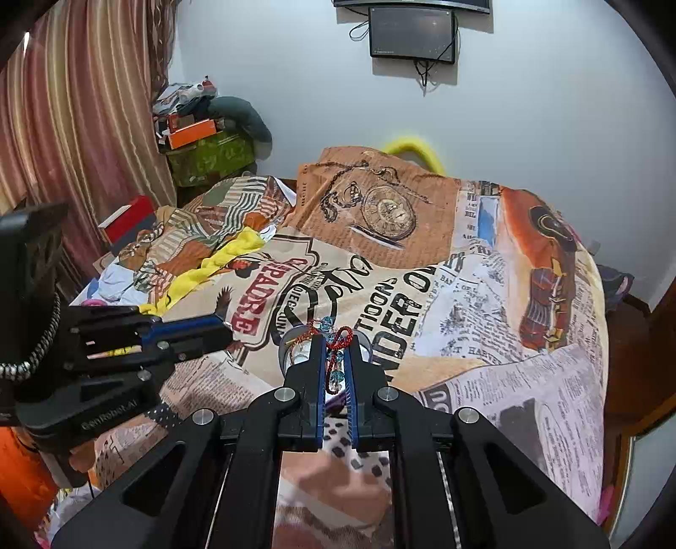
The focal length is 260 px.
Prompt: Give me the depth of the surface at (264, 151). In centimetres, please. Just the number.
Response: 159.7

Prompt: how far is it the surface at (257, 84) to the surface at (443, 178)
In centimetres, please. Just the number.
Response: 135.3

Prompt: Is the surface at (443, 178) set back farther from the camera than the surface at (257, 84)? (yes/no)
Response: no

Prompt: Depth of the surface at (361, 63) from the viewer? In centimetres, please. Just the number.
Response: 96.7

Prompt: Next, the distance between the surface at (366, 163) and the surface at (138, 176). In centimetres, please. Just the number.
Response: 158.0

